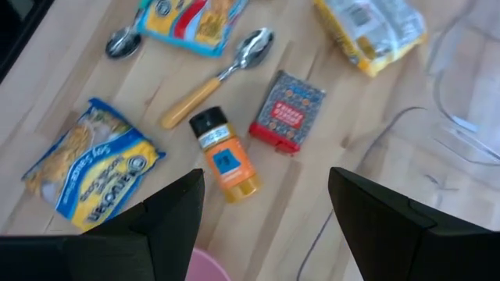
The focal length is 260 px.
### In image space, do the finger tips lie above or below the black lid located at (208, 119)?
below

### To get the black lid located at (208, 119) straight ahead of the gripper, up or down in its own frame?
down

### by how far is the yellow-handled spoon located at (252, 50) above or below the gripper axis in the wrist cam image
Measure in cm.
4.7 cm up

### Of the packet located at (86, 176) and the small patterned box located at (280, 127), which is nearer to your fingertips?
the small patterned box

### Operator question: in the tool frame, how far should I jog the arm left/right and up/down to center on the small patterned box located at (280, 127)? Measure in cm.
2.5 cm right; 3.6 cm down

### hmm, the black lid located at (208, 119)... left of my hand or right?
left

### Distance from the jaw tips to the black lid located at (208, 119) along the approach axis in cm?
18.7 cm

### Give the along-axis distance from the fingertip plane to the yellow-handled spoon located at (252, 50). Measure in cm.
26.0 cm

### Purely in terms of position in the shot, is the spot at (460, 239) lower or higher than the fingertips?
lower

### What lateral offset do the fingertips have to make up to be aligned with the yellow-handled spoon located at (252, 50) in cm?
0.6 cm left

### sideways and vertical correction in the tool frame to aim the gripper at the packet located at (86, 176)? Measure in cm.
19.6 cm left; 8.5 cm down

